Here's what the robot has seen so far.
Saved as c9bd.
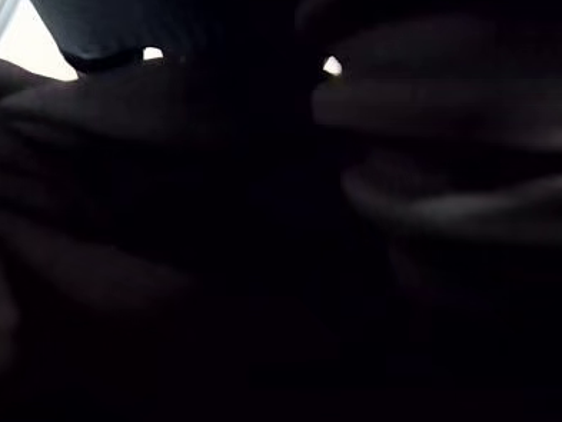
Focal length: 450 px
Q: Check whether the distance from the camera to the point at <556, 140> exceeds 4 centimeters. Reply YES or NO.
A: YES
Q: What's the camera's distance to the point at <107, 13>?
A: 7.7 centimeters
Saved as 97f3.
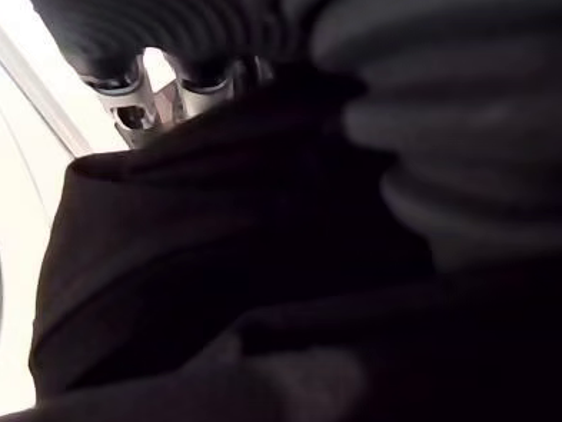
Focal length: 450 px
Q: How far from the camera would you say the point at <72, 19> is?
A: 7.4 centimeters
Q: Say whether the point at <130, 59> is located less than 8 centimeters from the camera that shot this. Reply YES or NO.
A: NO
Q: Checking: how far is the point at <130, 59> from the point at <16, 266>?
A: 19.9 centimeters
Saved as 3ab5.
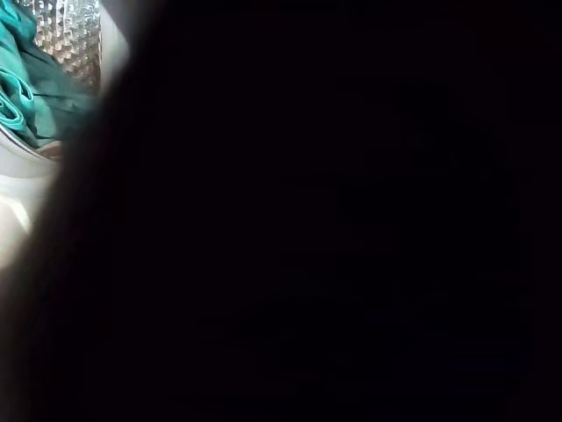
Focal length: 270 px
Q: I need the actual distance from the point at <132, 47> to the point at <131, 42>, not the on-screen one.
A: 0.3 centimeters
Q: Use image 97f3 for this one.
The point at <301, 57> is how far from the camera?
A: 7.5 centimeters
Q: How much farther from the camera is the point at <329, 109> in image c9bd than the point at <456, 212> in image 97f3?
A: 3.3 centimeters
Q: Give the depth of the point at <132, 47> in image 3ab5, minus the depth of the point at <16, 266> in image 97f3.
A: -7.3 centimeters
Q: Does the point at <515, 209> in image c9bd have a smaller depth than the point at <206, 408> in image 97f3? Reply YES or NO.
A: NO
